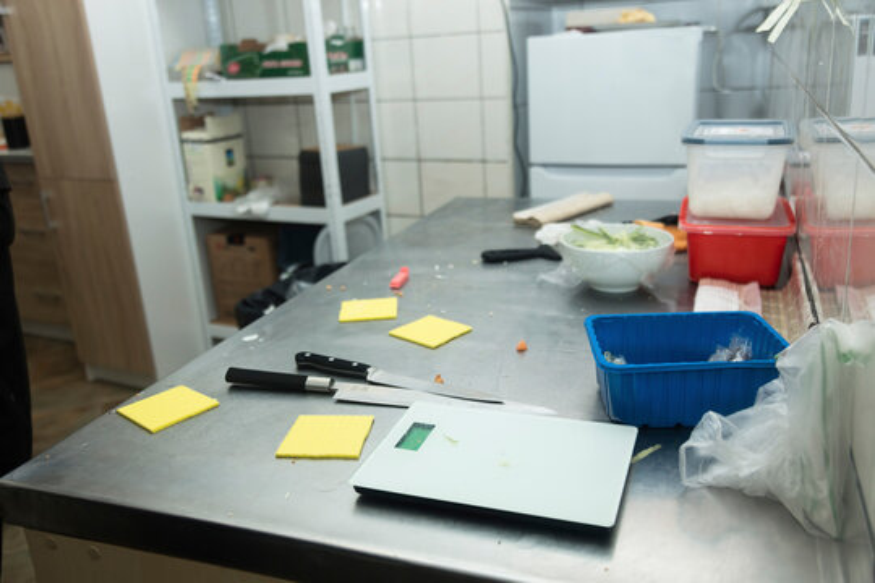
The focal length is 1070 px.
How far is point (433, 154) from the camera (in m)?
2.586
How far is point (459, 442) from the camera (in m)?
1.055
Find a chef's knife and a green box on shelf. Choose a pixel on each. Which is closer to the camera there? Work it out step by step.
Chef's knife: pixel (358, 389), depth ≈ 117.4 cm
Green box on shelf: pixel (289, 59), depth ≈ 232.1 cm
Comparison: 117.4 < 232.1
Closer: chef's knife
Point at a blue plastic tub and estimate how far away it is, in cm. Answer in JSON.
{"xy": [679, 365], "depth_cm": 105.4}
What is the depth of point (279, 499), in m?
1.019
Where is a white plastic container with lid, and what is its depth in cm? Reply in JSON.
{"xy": [736, 167], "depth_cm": 141.7}
